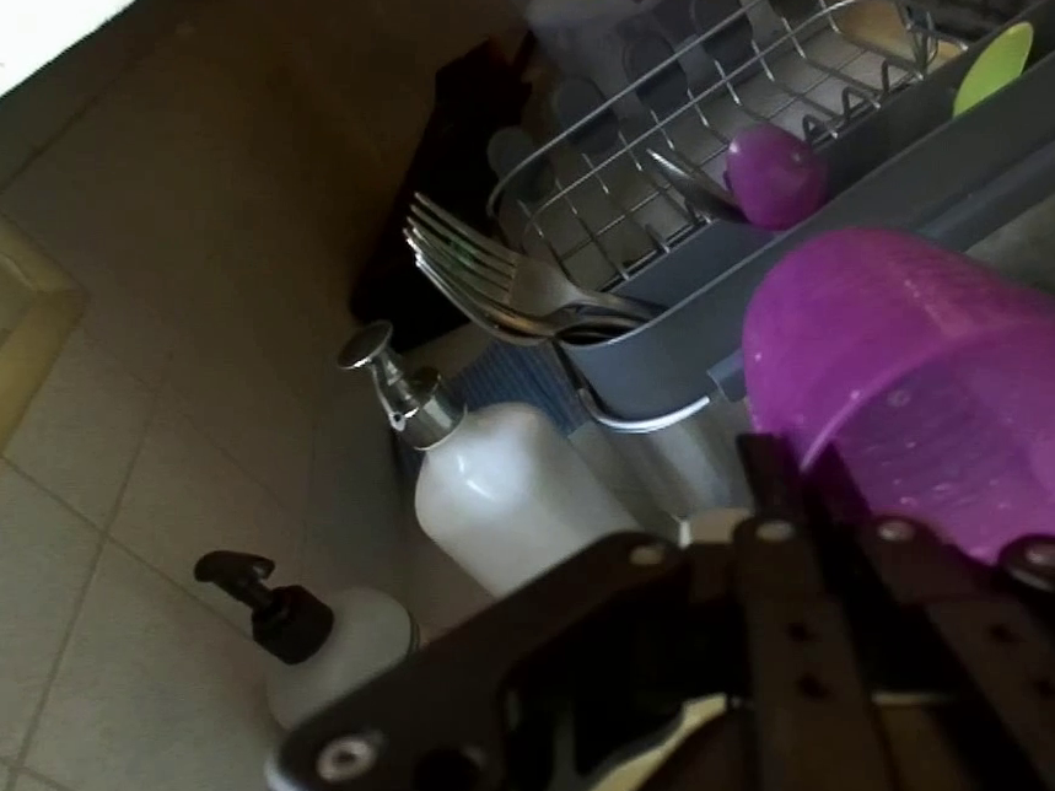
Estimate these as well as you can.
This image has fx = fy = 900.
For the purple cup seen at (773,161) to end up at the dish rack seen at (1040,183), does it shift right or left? right
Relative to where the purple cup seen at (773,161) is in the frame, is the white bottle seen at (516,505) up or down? down
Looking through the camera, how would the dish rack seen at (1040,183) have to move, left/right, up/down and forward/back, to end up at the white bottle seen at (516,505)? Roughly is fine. left by 21 cm, then down by 13 cm, then forward by 3 cm
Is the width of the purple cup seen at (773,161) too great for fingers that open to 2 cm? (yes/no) yes
